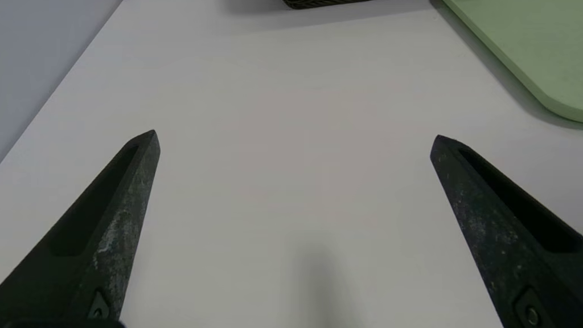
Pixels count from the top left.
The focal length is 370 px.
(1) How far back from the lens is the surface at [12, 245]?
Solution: Around 23.3 centimeters.
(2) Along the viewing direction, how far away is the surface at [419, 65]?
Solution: Around 32.7 centimeters.
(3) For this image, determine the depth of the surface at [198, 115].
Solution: Around 31.3 centimeters.
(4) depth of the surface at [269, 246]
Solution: Around 21.3 centimeters.
